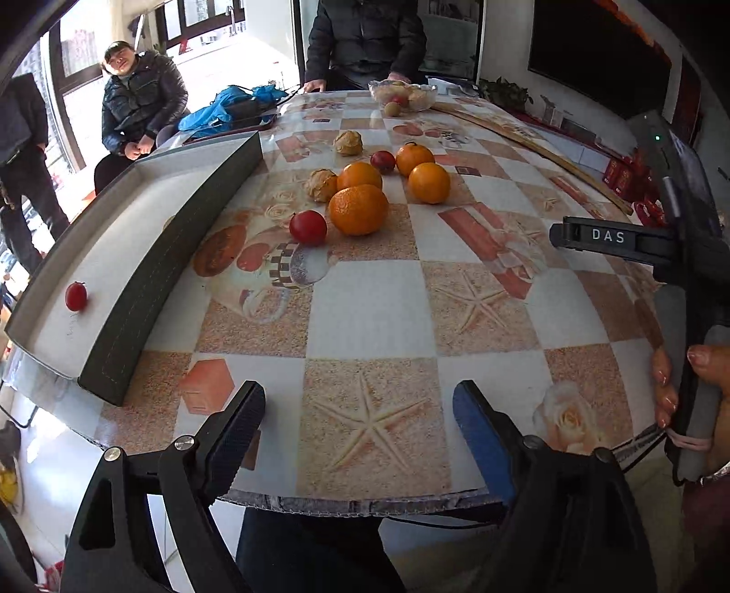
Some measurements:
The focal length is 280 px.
Which of the two, the spot at pixel (422,442) or the spot at pixel (595,343), is further from the camera? spot at pixel (595,343)
Depth estimate for the spot at pixel (169,273), please. Measure in millimeters. Roughly is fine. Just the number. 153
Using depth, how far is the spot at pixel (174,106) from the spot at pixel (169,273)? Measure in millimeters. Roughly is fine. Just the number. 1403
How far apart are the spot at pixel (468,203) and the spot at pixel (595,343) in real space, point to point? Measure in millimeters. Roughly is fine. Just the number. 150
Measure how much further back the spot at pixel (428,544) is relative to the spot at pixel (503,210). Measure in millimeters. Roughly is fine. Just the number. 308
Depth to the spot at pixel (174,106), please. Measure in millimeters. Roughly is fine. Just the number. 849
What's the depth of the spot at pixel (468,203) in this frame? Measure in millimeters. Roughly is fine. Just the number. 212
need distance the spot at pixel (422,442) to the spot at pixel (428,544)
Measure in millimeters. Roughly is fine. Just the number. 695
